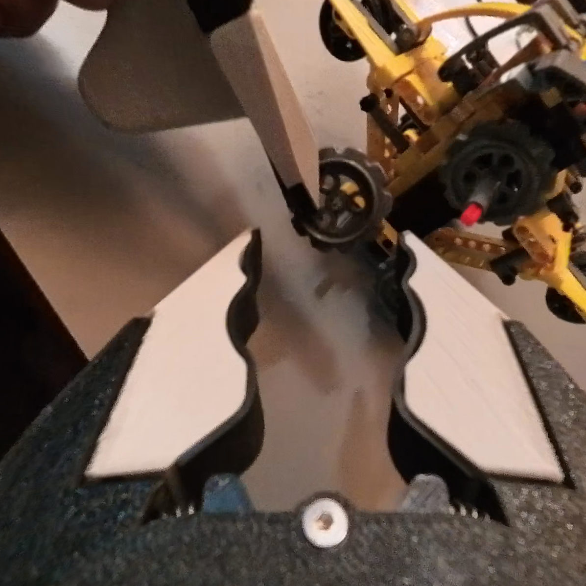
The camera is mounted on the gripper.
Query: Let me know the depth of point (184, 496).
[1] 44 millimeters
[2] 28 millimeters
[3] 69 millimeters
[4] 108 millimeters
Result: 3
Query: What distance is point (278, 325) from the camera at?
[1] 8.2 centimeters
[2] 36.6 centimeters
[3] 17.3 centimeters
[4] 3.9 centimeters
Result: 3
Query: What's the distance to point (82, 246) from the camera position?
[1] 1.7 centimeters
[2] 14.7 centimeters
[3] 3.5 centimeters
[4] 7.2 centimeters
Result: 2
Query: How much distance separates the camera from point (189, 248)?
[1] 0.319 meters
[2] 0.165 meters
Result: 2
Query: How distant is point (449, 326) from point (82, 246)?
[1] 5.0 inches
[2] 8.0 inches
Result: 1
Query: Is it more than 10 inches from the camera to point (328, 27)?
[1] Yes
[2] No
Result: 2
